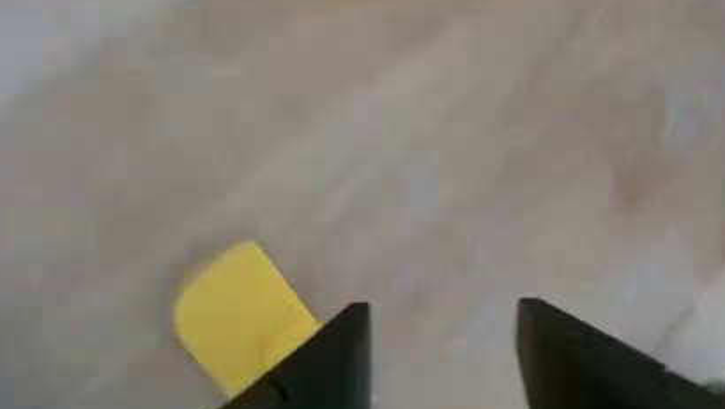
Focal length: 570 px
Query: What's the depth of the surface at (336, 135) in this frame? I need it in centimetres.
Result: The depth is 17.0 centimetres.
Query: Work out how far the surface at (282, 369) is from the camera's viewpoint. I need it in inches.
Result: Looks like 3.0 inches.
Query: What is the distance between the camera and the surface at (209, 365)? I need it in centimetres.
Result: 15.0 centimetres or so.
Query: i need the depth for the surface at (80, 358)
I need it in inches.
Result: That's 5.6 inches.
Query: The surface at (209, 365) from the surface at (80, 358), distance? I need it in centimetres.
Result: Close to 3.1 centimetres.
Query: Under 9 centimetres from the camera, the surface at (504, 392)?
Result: No.
